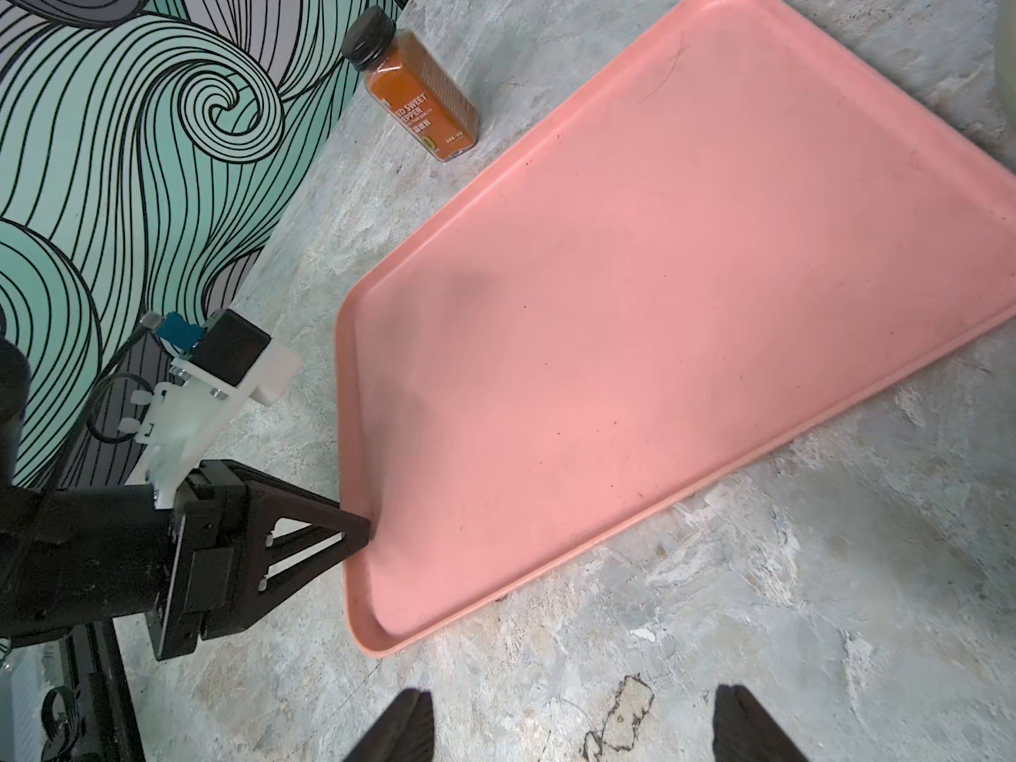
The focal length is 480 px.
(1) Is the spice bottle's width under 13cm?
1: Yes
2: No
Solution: 1: Yes
